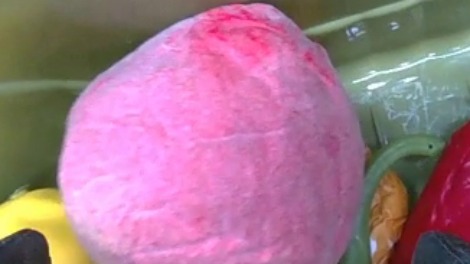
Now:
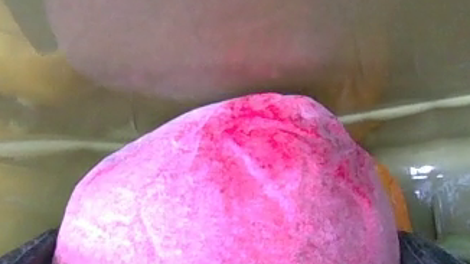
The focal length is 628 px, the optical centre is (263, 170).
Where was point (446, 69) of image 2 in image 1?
out of view
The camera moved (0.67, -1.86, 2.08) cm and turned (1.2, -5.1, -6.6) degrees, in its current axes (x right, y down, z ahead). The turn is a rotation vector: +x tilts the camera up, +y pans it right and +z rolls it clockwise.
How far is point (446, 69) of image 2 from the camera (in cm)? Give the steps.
Match in image 1: out of view, so can't triangulate
Estimated depth ≈ 12.5 cm
